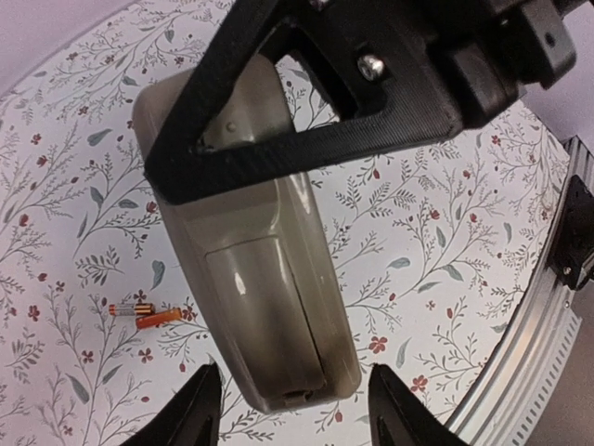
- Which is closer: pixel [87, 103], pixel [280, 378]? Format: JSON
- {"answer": "pixel [280, 378]"}
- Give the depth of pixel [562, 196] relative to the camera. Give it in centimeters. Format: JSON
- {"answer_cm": 37.4}
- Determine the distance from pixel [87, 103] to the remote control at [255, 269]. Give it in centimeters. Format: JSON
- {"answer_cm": 37.4}
